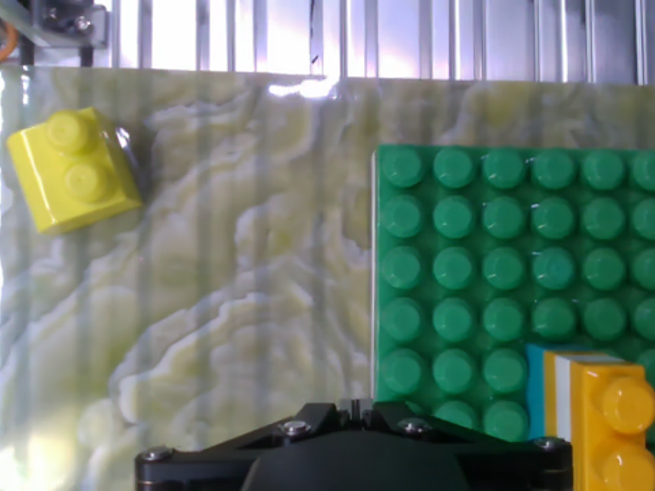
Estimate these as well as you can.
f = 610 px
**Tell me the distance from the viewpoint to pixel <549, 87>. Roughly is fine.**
~44 cm.

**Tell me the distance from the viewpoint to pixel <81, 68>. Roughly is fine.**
~44 cm.

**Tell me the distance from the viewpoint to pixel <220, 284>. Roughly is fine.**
~43 cm.

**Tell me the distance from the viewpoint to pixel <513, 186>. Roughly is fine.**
~38 cm.

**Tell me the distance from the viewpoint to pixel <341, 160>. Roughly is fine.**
~44 cm.

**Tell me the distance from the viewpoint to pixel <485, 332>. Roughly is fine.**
~38 cm.

